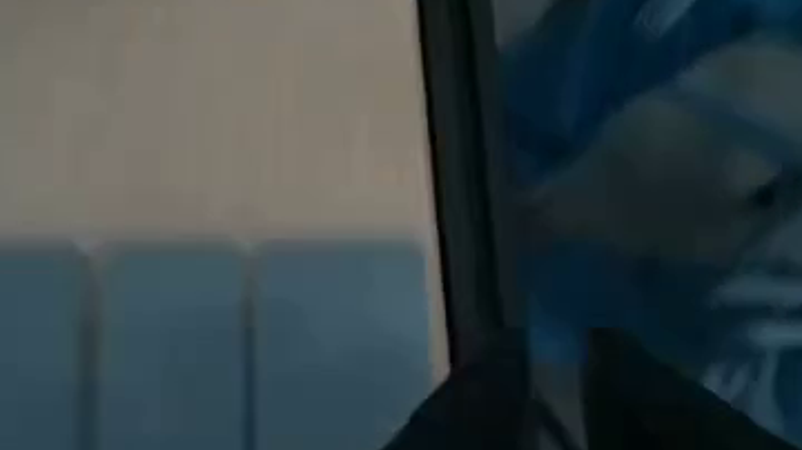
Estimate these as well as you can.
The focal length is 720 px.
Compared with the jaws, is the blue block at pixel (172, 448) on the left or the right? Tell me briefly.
Left, judging by the image.

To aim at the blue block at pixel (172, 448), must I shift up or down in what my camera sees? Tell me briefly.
Shift down.

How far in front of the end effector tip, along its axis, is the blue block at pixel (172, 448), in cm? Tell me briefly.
The blue block at pixel (172, 448) is 3.7 centimeters ahead.

